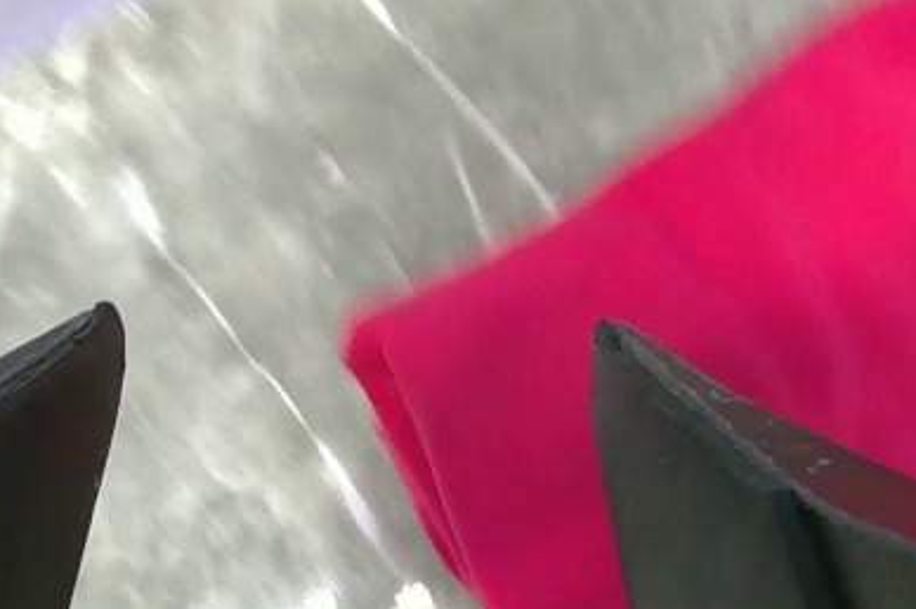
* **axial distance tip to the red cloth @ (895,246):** 62 millimeters
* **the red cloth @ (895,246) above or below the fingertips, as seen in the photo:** above
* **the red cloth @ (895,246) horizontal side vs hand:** right
